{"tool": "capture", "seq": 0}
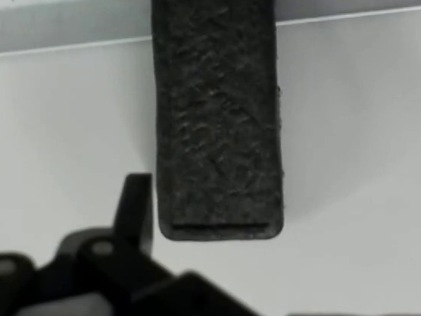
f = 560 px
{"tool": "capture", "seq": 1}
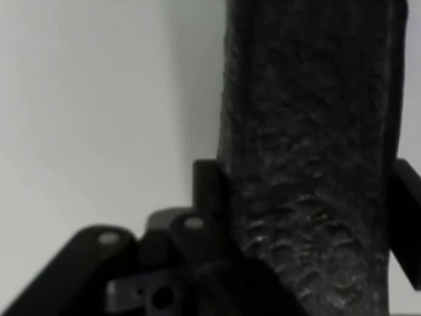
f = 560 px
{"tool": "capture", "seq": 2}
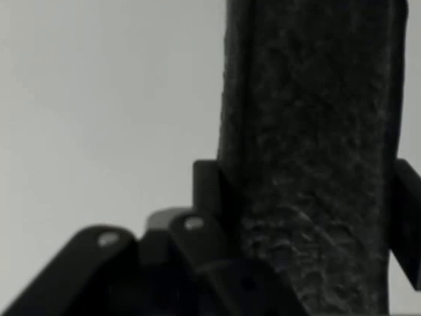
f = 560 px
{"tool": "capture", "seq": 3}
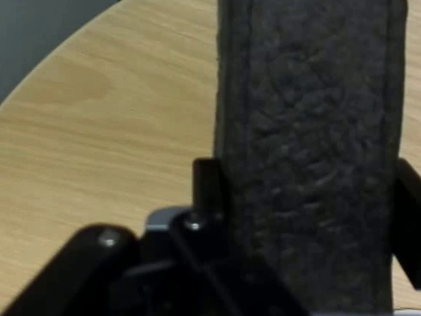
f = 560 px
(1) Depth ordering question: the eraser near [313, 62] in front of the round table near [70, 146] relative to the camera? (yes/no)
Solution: yes
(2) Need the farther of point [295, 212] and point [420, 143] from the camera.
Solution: It would be point [420, 143].
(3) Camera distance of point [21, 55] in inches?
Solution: 26.3 inches.
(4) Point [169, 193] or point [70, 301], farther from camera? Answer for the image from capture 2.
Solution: Point [169, 193] sits farther back.
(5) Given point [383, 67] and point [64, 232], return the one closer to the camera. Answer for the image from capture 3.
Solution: Point [383, 67] sits closer.
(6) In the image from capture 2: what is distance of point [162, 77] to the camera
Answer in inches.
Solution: Roughly 12.3 inches.
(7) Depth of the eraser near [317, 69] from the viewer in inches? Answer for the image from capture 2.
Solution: Somewhere near 5.8 inches.
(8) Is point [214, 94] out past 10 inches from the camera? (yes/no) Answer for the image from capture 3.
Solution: yes
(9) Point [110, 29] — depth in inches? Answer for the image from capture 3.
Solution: About 13.4 inches from the camera.
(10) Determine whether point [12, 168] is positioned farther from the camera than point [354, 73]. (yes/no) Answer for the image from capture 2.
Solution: yes
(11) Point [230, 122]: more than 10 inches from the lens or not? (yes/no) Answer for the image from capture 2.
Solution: no
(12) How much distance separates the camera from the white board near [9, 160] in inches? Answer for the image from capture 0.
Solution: Around 11.0 inches.
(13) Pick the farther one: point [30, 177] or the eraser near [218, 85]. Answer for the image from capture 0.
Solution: Point [30, 177] sits farther back.
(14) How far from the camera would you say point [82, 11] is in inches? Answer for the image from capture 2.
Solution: I'd say 11.7 inches.
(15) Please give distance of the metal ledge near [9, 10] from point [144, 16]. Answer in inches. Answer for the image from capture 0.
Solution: Just about 2.9 inches.
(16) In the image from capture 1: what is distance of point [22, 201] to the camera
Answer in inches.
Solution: About 9.4 inches from the camera.
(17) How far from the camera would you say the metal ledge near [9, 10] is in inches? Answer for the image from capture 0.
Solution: The depth is 11.0 inches.
